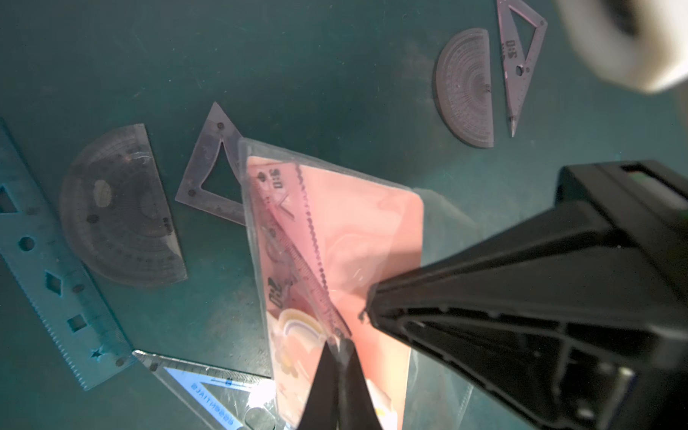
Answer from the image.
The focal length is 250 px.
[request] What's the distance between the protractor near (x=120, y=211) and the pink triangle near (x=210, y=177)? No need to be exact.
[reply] A string stretched from the protractor near (x=120, y=211) to the pink triangle near (x=210, y=177) would measure 6 centimeters.
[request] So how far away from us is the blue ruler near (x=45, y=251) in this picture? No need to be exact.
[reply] Along the camera's viewing axis, the blue ruler near (x=45, y=251) is 14 centimeters out.
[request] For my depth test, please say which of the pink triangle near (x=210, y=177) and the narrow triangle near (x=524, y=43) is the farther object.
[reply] Comparing how far the pink triangle near (x=210, y=177) and the narrow triangle near (x=524, y=43) are from the camera, the farther is the narrow triangle.
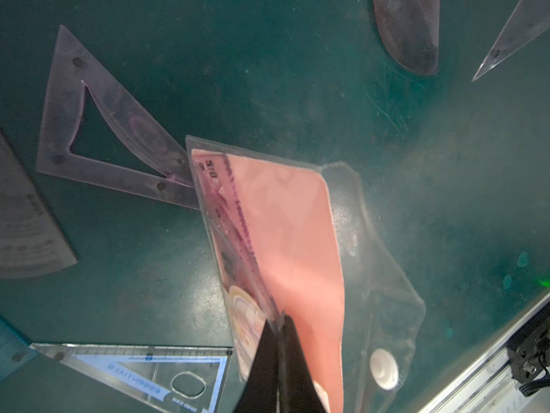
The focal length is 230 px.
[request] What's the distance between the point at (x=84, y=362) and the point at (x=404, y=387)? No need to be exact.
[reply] A string stretched from the point at (x=84, y=362) to the point at (x=404, y=387) would measure 27 centimeters.
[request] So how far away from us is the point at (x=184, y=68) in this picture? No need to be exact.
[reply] Along the camera's viewing axis, the point at (x=184, y=68) is 12 centimeters out.
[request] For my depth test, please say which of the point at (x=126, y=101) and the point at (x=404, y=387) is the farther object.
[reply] Comparing how far the point at (x=126, y=101) and the point at (x=404, y=387) are from the camera, the farther is the point at (x=404, y=387).
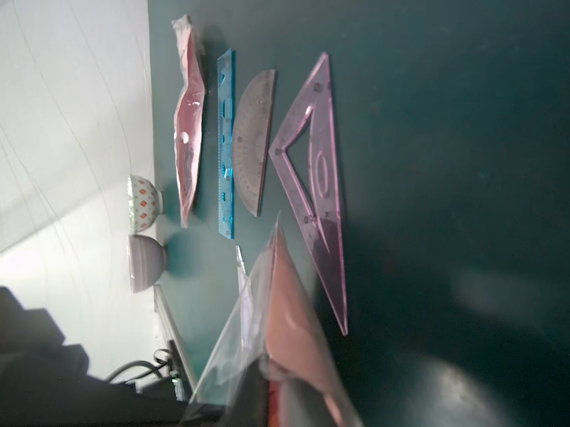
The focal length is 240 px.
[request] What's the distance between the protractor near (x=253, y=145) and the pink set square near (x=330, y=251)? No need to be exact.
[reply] A string stretched from the protractor near (x=253, y=145) to the pink set square near (x=330, y=251) would measure 10 centimeters.
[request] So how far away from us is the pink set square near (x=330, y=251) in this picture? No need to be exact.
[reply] Along the camera's viewing axis, the pink set square near (x=330, y=251) is 13 centimeters out.
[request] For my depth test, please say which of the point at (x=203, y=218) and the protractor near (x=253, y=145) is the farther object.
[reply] Comparing how far the point at (x=203, y=218) and the protractor near (x=253, y=145) are from the camera, the farther is the point at (x=203, y=218).
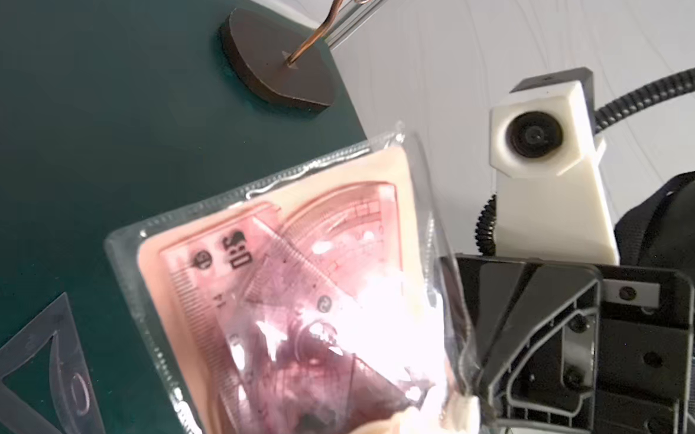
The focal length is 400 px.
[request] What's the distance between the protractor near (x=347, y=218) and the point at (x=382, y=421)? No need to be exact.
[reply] A string stretched from the protractor near (x=347, y=218) to the point at (x=382, y=421) would measure 5 centimeters.
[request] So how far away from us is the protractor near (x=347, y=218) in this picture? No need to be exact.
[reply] Along the camera's viewing axis, the protractor near (x=347, y=218) is 11 centimeters out.
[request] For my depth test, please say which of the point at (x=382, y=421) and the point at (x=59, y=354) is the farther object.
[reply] Comparing how far the point at (x=382, y=421) and the point at (x=59, y=354) are from the camera, the farther is the point at (x=59, y=354).
